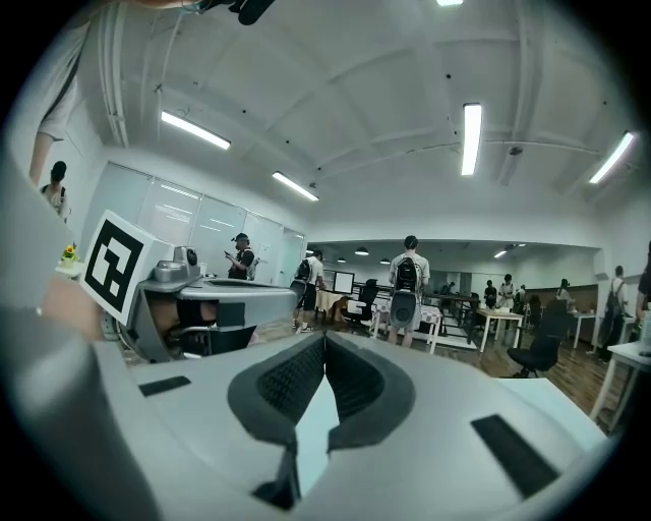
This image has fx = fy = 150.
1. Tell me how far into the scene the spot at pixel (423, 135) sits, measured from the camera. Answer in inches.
Close to 77.2 inches.
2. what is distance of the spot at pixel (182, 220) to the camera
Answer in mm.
That's 2332 millimetres.
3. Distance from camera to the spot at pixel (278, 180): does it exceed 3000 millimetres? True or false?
True
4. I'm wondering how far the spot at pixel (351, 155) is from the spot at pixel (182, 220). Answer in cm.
Roughly 370.2 centimetres in a straight line.
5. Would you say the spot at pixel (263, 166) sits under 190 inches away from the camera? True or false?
True
